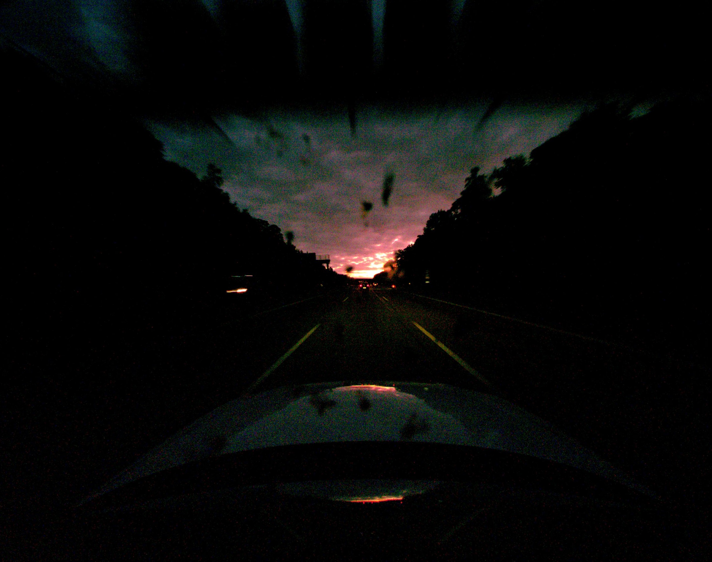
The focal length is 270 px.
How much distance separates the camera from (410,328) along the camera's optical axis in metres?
8.27

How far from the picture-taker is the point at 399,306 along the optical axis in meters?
15.3

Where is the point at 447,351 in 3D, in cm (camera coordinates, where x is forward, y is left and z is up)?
(560, -182, -150)

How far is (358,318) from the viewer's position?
35.7 ft

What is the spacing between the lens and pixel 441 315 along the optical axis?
36.2 ft

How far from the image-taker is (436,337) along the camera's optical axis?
7002 mm

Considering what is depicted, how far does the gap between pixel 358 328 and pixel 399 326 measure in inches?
55.6

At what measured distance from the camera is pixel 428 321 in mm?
9645

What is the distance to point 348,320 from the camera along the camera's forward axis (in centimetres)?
1035

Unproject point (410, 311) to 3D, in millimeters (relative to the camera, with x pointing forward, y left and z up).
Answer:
(12621, -2353, -1518)

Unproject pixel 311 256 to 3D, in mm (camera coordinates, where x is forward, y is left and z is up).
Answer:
(56353, 10357, 4778)

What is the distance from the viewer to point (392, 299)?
21.6 m

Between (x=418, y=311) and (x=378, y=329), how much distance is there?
16.4ft

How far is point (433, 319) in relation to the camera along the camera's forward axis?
10059mm
